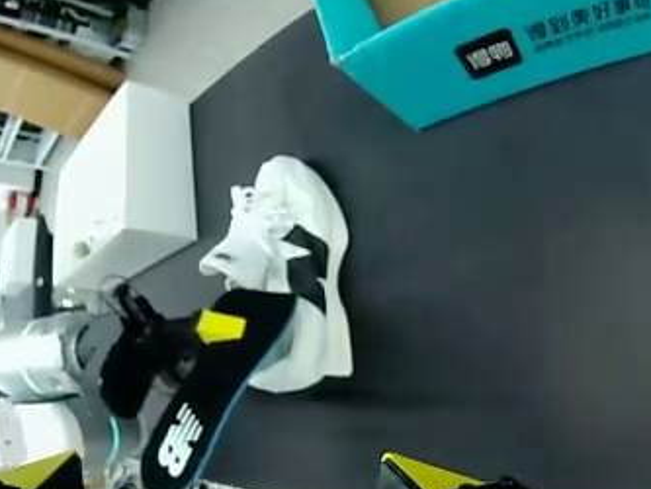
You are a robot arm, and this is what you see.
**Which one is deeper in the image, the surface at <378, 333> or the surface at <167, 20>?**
surface at <167, 20>

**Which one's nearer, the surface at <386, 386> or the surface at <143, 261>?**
surface at <386, 386>

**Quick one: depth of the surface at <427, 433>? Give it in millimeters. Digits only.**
386

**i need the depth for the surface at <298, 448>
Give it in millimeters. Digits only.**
478

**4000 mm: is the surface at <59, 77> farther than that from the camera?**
Nope.

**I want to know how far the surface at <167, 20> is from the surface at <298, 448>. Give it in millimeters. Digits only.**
3273

